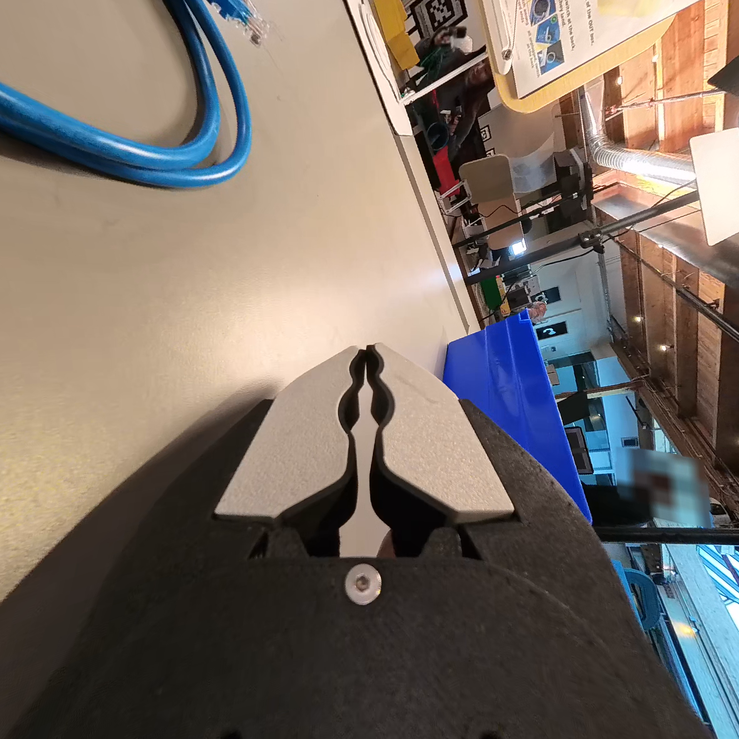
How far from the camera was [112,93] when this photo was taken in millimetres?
100

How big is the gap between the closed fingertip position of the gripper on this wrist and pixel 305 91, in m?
0.213

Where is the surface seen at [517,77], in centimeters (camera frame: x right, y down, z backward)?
(21.4, -42.2, -44.7)

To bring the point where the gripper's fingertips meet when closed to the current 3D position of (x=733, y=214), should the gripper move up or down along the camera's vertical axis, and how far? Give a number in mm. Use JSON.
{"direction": "up", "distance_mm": 254}

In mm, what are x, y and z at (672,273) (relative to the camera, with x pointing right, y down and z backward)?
(4435, -1399, -4536)

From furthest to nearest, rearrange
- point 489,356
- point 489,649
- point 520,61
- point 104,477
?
1. point 520,61
2. point 489,356
3. point 104,477
4. point 489,649

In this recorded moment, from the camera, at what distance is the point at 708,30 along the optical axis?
10.897 ft

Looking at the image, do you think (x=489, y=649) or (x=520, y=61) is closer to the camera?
(x=489, y=649)

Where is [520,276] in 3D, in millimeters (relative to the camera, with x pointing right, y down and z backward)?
(1789, -1101, -3671)

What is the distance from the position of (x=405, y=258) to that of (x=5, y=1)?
29.9cm

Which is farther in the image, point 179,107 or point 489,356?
point 489,356

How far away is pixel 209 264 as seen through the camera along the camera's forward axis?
117mm

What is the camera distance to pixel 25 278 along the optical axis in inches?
2.84

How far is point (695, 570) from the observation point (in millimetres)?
4739

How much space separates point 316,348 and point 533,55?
1.871 feet

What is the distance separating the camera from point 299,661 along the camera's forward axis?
0.042m

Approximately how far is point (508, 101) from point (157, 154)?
0.570 meters

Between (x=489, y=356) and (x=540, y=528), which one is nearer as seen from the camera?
(x=540, y=528)

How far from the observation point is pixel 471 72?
185.5 cm

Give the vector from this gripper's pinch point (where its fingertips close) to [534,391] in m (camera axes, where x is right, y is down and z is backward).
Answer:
(0.139, 0.027, -0.115)

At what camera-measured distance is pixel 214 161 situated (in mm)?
132

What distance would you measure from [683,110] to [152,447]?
614.4 cm

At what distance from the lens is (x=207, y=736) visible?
36 mm

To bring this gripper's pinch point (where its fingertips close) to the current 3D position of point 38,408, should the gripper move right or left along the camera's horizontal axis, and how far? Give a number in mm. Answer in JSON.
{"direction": "left", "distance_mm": 73}

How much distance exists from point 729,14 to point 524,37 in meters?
4.506

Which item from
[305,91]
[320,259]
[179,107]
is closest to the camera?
[179,107]

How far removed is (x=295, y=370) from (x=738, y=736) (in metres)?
7.255
